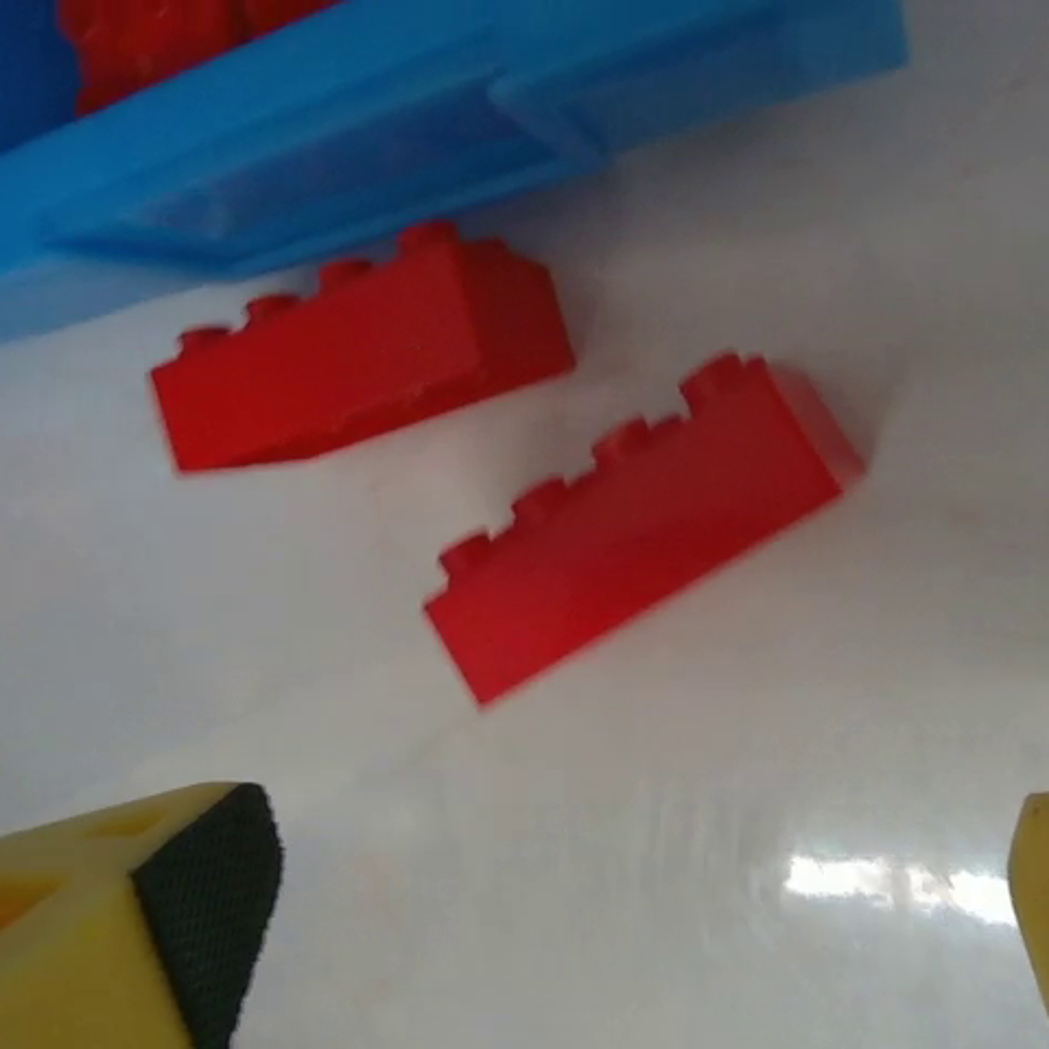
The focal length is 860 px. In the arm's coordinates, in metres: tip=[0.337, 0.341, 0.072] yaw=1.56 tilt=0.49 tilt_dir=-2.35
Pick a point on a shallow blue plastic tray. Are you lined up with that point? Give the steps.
Shallow blue plastic tray: at (374, 119)
Going straight down, the gripper lands at: (759, 680)
Gap right in the picture ≈ -0.033 m
Gap up in the picture ≈ 0.078 m
Picture right, in the arm's axes = (cos(yaw), sin(yaw)) = (cos(1.56), sin(1.56)) = (0.011, 1.000)
Picture up, in the arm's axes = (-sin(yaw), cos(yaw)) = (-1.000, 0.011)
Move = gap right · picture right + gap up · picture up = -0.033 · (0.011, 1.000) + 0.078 · (-1.000, 0.011) = (-0.078, -0.032) m
New position = tip + move = (0.337, 0.341) + (-0.078, -0.032) = (0.259, 0.309) m
Length of the move = √((-0.078)² + (-0.032)²) = 0.084 m
Lined up (within 0.02 m)? 0.084 ≥ 0.02, so no
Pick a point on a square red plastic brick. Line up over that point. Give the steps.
Square red plastic brick: at (680, 497)
Going straight down, the gripper lands at: (759, 680)
Gap right in the picture ≈ -0.003 m
Gap up in the picture ≈ 0.034 m
Picture right, in the arm's axes = (cos(yaw), sin(yaw)) = (cos(1.56), sin(1.56)) = (0.011, 1.000)
Picture up, in the arm's axes = (-sin(yaw), cos(yaw)) = (-1.000, 0.011)
Move = gap right · picture right + gap up · picture up = -0.003 · (0.011, 1.000) + 0.034 · (-1.000, 0.011) = (-0.034, -0.003) m
New position = tip + move = (0.337, 0.341) + (-0.034, -0.003) = (0.303, 0.338) m
Length of the move = √((-0.034)² + (-0.003)²) = 0.034 m
Lined up before the move (within 0.02 m)? 0.034 ≥ 0.02, so no
